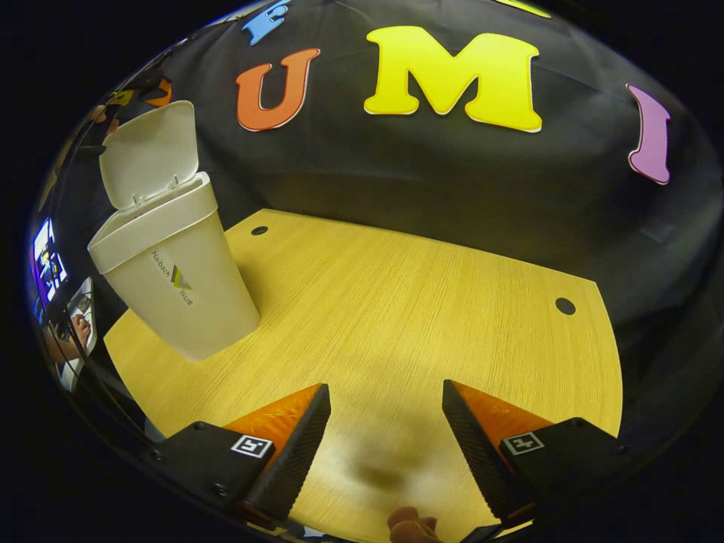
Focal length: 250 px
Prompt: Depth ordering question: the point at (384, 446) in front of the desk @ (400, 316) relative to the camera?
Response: Yes.

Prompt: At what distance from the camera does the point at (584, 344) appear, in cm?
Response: Looks like 32.5 cm.

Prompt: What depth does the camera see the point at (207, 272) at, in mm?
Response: 310 mm, roughly.

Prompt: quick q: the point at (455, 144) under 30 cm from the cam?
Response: No.

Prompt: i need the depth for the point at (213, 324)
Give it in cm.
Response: I'd estimate 36.4 cm.

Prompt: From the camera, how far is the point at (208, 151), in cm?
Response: About 71.5 cm from the camera.

